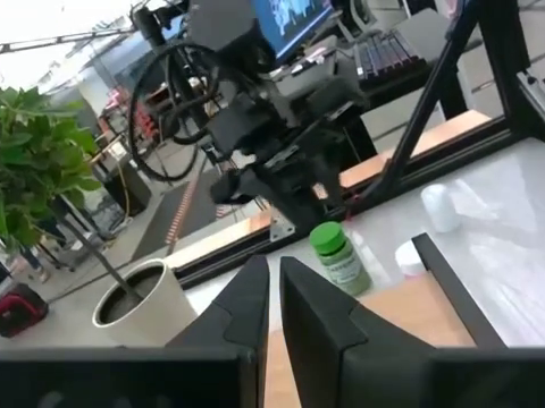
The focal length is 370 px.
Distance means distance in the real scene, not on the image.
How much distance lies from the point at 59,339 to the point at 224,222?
63.17 inches

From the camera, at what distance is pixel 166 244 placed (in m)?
3.12

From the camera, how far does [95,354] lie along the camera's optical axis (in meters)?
0.03

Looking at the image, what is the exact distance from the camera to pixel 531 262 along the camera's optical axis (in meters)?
0.43

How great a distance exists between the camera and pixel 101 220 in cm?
426.1

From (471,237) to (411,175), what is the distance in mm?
175

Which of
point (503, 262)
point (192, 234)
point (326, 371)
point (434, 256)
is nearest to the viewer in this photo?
point (326, 371)

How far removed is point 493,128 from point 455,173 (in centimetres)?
9.7

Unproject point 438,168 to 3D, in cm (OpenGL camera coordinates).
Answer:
(27.0, 5.8, -62.6)

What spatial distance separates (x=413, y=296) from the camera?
27.8cm

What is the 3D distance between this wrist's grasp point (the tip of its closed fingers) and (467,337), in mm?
182

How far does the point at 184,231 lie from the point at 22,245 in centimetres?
277.1

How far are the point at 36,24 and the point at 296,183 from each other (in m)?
4.62

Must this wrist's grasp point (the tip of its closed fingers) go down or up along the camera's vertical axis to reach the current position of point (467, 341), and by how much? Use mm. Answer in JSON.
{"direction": "down", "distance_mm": 64}

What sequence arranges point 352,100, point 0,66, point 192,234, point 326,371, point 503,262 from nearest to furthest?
point 326,371, point 352,100, point 503,262, point 192,234, point 0,66

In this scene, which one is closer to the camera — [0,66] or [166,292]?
[166,292]

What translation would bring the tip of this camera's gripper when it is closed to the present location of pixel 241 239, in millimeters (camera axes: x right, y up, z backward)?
(-67, -54, -653)

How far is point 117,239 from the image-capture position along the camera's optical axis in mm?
3884

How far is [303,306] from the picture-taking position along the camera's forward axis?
0.08 meters

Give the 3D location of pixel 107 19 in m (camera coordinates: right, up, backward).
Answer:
(-2.051, 2.290, -4.385)

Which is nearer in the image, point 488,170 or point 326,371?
point 326,371

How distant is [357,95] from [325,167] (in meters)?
0.07

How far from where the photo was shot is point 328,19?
48.01 inches

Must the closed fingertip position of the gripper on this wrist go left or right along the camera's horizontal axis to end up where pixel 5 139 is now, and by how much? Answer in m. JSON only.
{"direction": "left", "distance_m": 0.282}

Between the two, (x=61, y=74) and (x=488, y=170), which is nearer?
(x=488, y=170)

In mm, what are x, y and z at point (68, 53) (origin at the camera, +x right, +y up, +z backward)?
(-2450, 1809, -4203)

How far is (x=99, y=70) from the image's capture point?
14.672 ft
